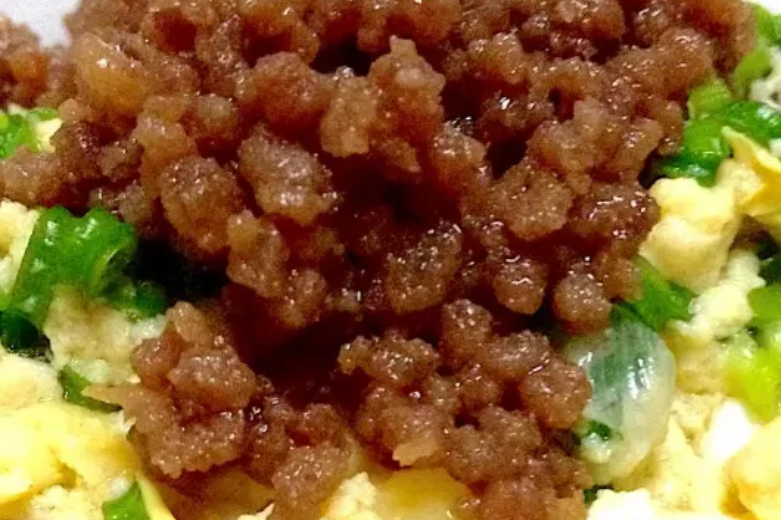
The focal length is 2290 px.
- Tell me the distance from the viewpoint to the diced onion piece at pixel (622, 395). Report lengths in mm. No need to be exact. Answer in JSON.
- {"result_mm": 191}
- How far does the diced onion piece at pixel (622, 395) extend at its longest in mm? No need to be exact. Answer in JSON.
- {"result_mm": 14}
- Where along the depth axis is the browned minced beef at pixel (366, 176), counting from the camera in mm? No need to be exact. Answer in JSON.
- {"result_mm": 183}
